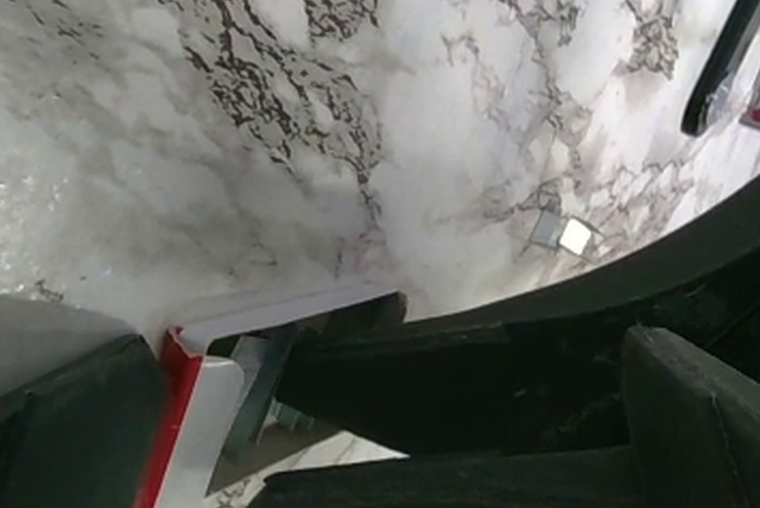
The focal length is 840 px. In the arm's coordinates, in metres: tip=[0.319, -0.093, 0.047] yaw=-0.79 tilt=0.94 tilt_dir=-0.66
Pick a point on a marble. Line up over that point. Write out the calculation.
Marble: pixel (135, 18)
Spot straight below the gripper: (244, 263)
Offset right in the picture ≈ -0.010 m
Offset up in the picture ≈ 0.058 m
Picture right, in the arm's axes = (cos(yaw), sin(yaw)) = (cos(-0.79), sin(-0.79)) = (0.704, -0.710)
Picture up, in the arm's axes = (-sin(yaw), cos(yaw)) = (0.710, 0.704)
Move = offset right × picture right + offset up × picture up = -0.010 × (0.704, -0.710) + 0.058 × (0.710, 0.704) = (0.034, 0.048) m
Goal = tip + move = (0.319, -0.093) + (0.034, 0.048) = (0.353, -0.045) m
Distance to move = √(0.034² + 0.048²) = 0.059 m
Lined up already (within 0.02 m)? 0.059 ≥ 0.02, so no
